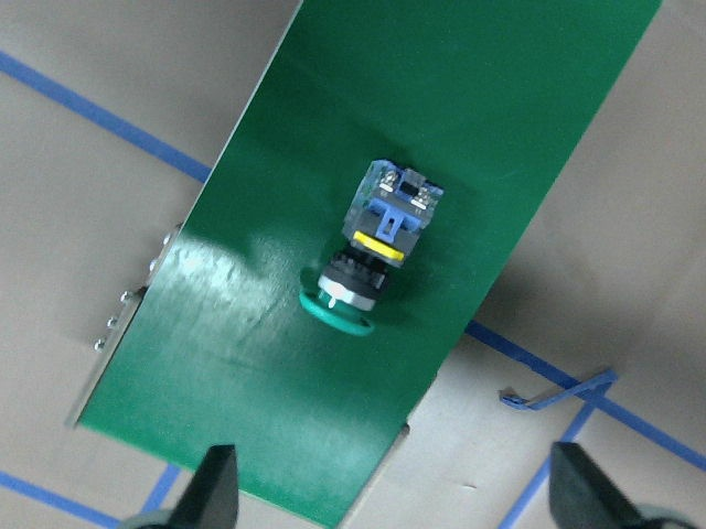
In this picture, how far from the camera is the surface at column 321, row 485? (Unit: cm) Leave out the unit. 27.7
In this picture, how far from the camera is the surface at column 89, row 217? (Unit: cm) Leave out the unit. 30.2
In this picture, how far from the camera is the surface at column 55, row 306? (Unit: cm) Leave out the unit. 31.1
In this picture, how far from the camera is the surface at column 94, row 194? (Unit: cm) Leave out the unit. 30.0
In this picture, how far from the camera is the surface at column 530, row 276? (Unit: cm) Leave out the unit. 34.4
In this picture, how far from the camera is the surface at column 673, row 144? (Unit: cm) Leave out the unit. 33.8
